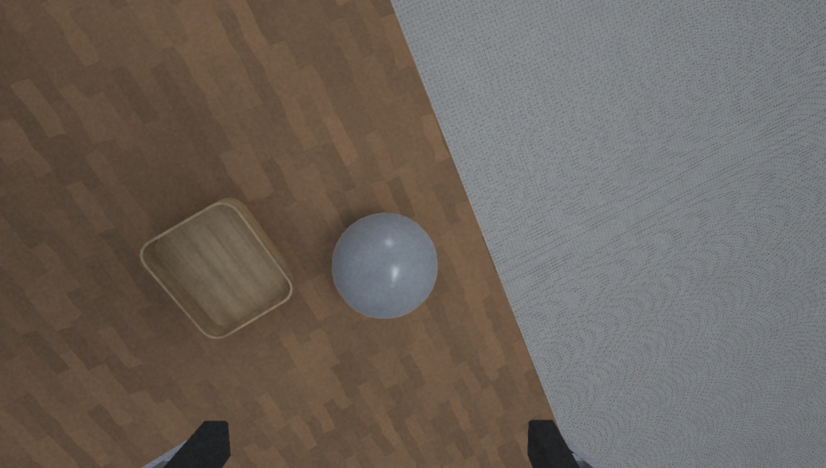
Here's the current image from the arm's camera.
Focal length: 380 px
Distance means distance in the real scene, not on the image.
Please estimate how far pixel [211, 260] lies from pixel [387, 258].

0.126 m

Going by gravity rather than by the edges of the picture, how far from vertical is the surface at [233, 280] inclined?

90 degrees

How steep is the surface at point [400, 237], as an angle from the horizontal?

49 degrees

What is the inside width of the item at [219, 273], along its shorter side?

0.062 m

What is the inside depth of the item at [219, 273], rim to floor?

0.016 m

